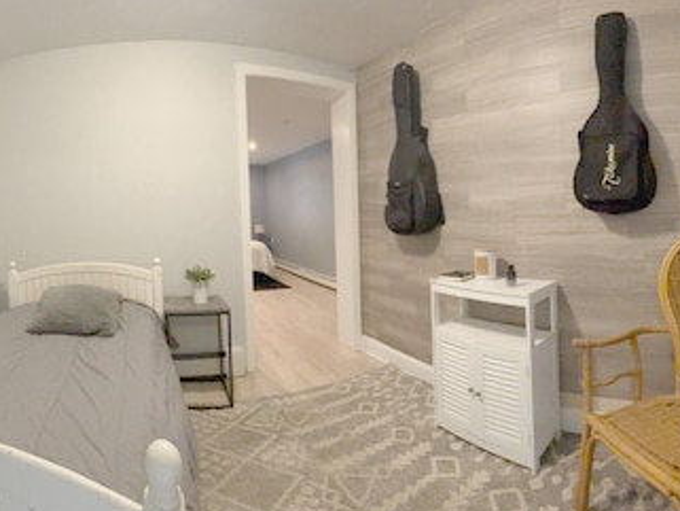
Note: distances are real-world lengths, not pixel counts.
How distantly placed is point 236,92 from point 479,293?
7.24 ft

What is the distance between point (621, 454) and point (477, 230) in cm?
139

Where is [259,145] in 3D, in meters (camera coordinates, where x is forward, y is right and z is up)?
(7.68, -1.30, 1.88)

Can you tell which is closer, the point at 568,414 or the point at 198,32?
the point at 568,414

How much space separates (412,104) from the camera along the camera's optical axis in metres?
2.73

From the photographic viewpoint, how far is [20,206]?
3049mm

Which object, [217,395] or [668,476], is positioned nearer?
[668,476]

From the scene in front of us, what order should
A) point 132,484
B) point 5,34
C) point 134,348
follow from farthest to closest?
point 5,34 → point 134,348 → point 132,484

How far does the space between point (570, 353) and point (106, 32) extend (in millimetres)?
3236

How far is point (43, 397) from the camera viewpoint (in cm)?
149

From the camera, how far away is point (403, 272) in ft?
9.99

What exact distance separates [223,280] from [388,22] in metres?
2.01

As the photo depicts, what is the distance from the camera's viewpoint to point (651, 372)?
1.92m

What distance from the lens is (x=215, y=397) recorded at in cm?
285

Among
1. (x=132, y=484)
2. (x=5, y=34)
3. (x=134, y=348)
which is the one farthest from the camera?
(x=5, y=34)

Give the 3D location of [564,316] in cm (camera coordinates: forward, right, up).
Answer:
(211, 111, -30)

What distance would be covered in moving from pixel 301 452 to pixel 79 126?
8.29 ft

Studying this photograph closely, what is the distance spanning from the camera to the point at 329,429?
2273 millimetres

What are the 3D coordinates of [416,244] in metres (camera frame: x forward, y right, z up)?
(2.92, 0.53, 0.07)

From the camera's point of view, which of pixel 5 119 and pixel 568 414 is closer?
pixel 568 414

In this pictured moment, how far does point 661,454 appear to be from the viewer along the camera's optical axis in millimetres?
1232

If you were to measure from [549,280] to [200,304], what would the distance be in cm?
209

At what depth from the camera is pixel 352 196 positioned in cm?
349
